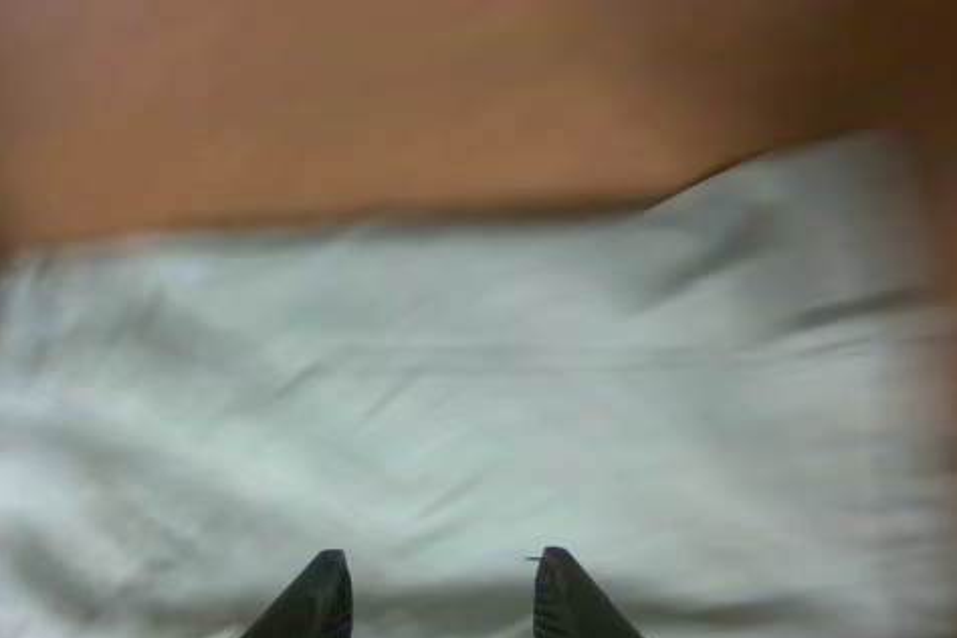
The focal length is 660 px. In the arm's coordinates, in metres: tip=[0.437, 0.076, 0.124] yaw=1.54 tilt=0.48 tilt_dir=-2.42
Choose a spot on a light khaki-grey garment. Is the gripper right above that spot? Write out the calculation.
Light khaki-grey garment: pixel (632, 390)
Going straight down, the gripper lands at: (577, 433)
Error right in the image ≈ 0.018 m
Error up in the image ≈ 0.016 m
Image right, in the arm's axes = (cos(yaw), sin(yaw)) = (cos(1.54), sin(1.54)) = (0.031, 1.000)
Image up, in the arm's axes = (-sin(yaw), cos(yaw)) = (-1.000, 0.031)
Move = error right * image right + error up * image up = 0.018 * (0.031, 1.000) + 0.016 * (-1.000, 0.031) = (-0.015, 0.018) m
New position = tip + move = (0.437, 0.076) + (-0.015, 0.018) = (0.422, 0.094) m
Distance to move = sqrt((-0.015)^2 + 0.018^2) = 0.023 m
Lined up (within 0.02 m)? 0.023 >= 0.02, so no
